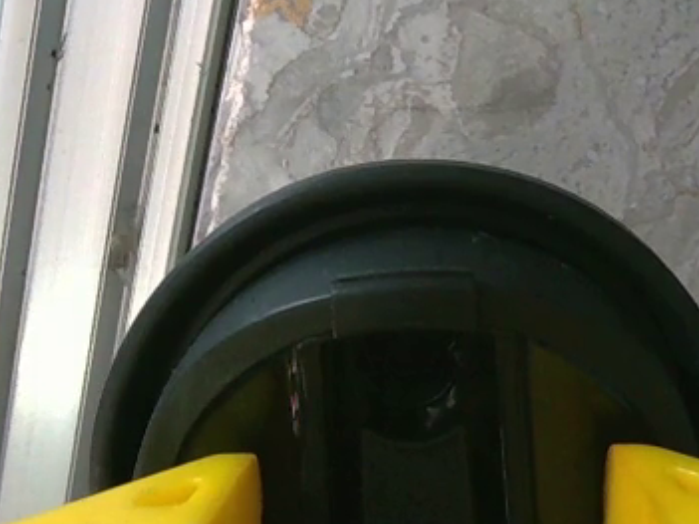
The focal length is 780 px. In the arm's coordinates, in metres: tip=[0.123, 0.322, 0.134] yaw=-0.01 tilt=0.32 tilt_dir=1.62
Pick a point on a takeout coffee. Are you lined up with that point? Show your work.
Takeout coffee: at (415, 313)
Going straight down, the gripper lands at: (435, 480)
Error right in the image ≈ -0.001 m
Error up in the image ≈ 0.023 m
Image right, in the arm's axes = (cos(yaw), sin(yaw)) = (cos(-0.01), sin(-0.01)) = (1.000, -0.010)
Image up, in the arm's axes = (-sin(yaw), cos(yaw)) = (0.010, 1.000)
Move = error right × image right + error up × image up = -0.001 × (1.000, -0.010) + 0.023 × (0.010, 1.000) = (-0.001, 0.023) m
New position = tip + move = (0.123, 0.322) + (-0.001, 0.023) = (0.122, 0.345) m
Length of the move = √((-0.001)² + 0.023²) = 0.023 m
Lined up (within 0.02 m)? 0.023 ≥ 0.02, so no
